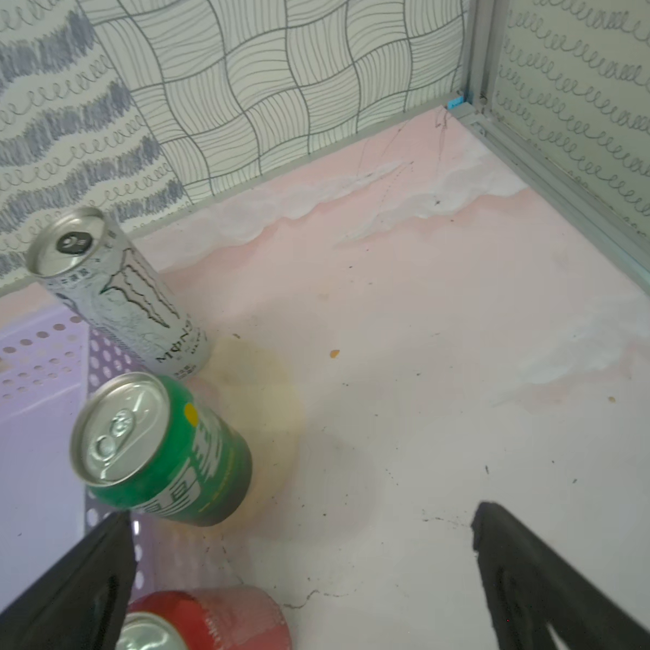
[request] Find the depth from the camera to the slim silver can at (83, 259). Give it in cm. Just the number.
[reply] 21.2
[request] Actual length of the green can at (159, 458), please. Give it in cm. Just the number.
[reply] 11.4
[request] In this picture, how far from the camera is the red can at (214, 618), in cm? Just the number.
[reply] 14.8
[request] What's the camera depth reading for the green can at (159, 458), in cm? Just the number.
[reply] 17.4
